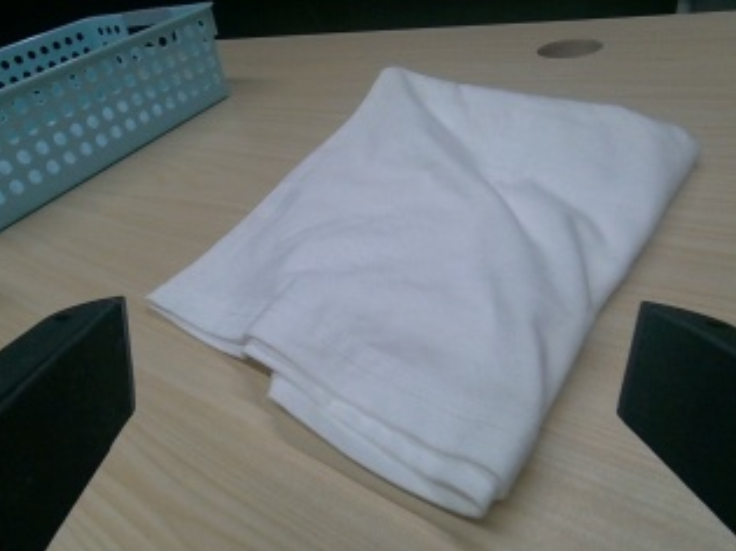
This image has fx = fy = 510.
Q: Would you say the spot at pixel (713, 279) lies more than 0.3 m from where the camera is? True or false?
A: False.
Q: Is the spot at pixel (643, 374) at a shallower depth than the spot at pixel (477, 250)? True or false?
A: True.
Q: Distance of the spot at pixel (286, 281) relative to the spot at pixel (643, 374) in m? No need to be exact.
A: 0.15 m.
